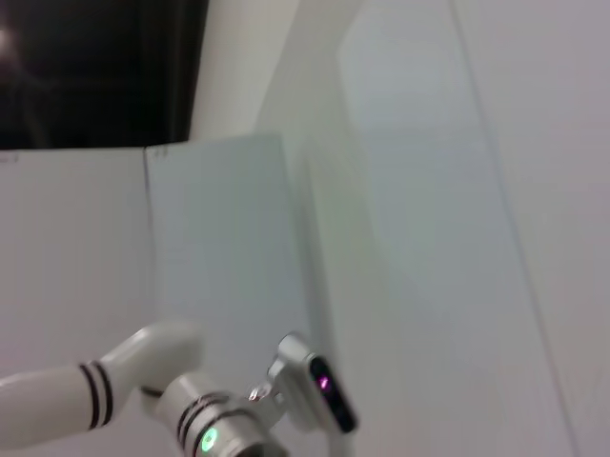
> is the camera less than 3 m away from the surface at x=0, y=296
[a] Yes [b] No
a
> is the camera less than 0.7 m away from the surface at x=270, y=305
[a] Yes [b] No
b
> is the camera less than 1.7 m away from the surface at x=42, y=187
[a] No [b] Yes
b
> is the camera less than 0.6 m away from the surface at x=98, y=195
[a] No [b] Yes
a
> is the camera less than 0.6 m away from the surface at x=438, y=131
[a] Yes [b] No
b
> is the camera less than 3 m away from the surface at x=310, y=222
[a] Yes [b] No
a
